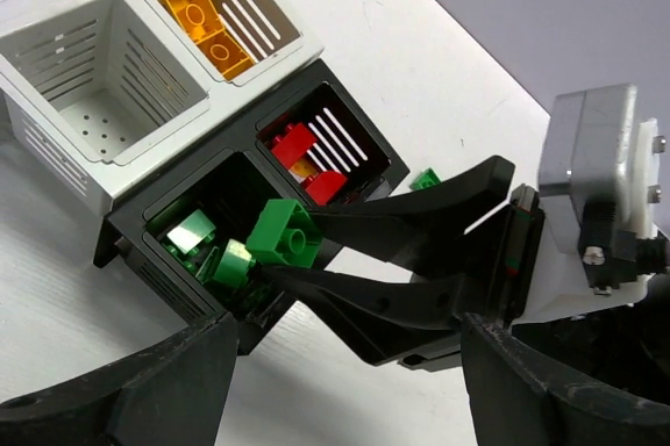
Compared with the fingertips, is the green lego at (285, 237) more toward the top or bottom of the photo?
top

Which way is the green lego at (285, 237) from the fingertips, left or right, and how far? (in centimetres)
3.5 centimetres left

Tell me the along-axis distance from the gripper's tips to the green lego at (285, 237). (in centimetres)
7.9 centimetres

